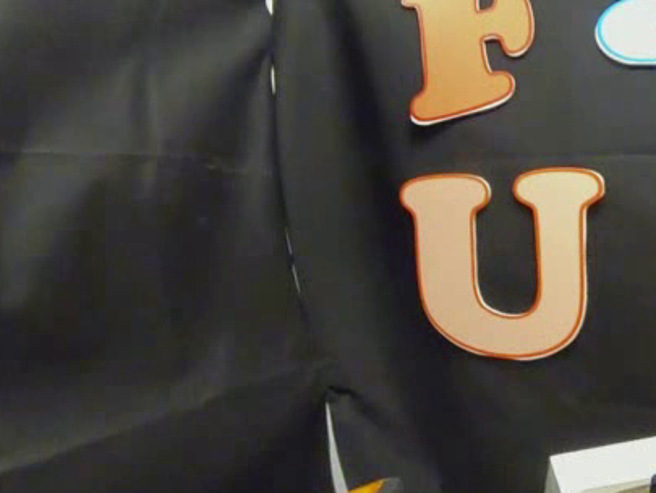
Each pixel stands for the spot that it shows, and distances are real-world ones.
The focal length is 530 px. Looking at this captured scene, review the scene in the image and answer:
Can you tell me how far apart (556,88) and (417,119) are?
21.7cm

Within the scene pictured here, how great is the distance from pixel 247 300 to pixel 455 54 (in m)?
0.535

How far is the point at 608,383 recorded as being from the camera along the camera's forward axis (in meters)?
0.592

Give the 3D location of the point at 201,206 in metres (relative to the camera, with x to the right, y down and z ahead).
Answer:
(-0.199, -0.068, 0.787)

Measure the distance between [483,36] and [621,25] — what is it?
8.00 inches

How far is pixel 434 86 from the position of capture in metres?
0.737

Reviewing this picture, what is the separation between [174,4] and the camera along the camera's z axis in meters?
0.773

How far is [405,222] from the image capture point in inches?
31.68

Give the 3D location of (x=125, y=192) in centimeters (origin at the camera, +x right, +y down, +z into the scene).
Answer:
(-28.7, -8.4, 67.8)

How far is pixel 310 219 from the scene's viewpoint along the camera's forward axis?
901mm

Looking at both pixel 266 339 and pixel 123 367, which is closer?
pixel 123 367

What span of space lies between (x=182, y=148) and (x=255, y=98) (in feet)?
0.700

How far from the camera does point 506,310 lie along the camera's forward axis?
2.219 feet

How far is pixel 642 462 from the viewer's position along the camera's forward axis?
23.2 cm

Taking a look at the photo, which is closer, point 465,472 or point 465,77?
point 465,77

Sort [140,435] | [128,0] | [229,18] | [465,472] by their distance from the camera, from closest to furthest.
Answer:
[140,435] → [128,0] → [465,472] → [229,18]

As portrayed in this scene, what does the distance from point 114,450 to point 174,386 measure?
13.9 cm

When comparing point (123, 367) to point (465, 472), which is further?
point (465, 472)

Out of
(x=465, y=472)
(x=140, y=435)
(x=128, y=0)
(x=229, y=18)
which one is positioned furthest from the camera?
(x=229, y=18)

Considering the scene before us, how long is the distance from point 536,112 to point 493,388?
45.9 centimetres

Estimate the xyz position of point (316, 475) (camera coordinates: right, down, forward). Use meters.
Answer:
(-0.050, 0.464, 0.869)

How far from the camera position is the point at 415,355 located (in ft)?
2.711

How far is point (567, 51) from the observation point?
2.024ft
